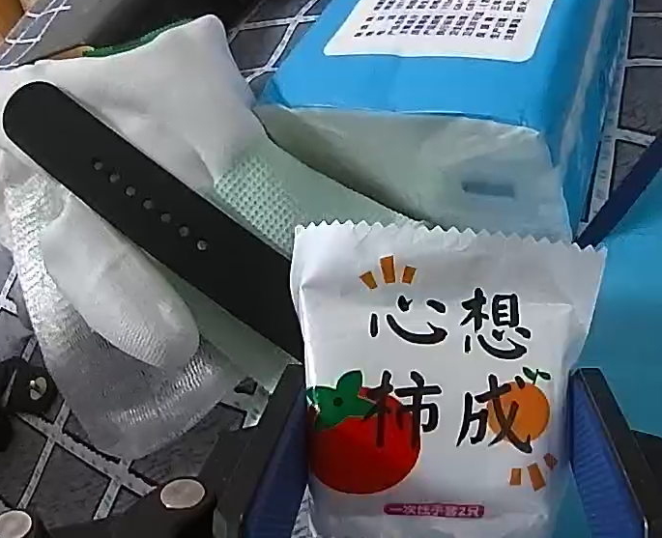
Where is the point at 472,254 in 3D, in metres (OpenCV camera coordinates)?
(0.027, -0.003, 0.113)

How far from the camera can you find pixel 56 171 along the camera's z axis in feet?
0.50

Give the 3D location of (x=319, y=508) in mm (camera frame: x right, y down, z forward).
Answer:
(-4, 45, 107)

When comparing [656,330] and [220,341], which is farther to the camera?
[220,341]

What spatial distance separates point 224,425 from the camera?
18.0 centimetres

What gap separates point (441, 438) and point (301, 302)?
0.04 meters

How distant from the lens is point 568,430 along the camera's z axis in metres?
0.11

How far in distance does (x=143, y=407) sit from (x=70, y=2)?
0.50m

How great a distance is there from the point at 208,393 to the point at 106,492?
5.9 centimetres

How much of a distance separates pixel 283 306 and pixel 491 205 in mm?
63

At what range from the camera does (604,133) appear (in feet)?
0.59

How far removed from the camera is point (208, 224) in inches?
6.22

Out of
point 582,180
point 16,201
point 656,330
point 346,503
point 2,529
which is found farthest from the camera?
point 16,201

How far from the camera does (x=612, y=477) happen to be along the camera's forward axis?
0.08 metres

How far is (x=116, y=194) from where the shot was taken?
0.507 ft

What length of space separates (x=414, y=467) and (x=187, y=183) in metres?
0.10

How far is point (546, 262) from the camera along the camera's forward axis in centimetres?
11.2

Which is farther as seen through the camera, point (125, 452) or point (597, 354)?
point (125, 452)

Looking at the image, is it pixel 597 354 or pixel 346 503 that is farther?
pixel 597 354

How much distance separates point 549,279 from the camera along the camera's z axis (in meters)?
0.11

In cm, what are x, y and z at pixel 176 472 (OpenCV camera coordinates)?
(-5.1, 6.4, 17.8)

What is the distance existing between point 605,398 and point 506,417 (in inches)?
0.74

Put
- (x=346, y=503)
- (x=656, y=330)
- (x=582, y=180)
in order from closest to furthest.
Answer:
1. (x=346, y=503)
2. (x=656, y=330)
3. (x=582, y=180)
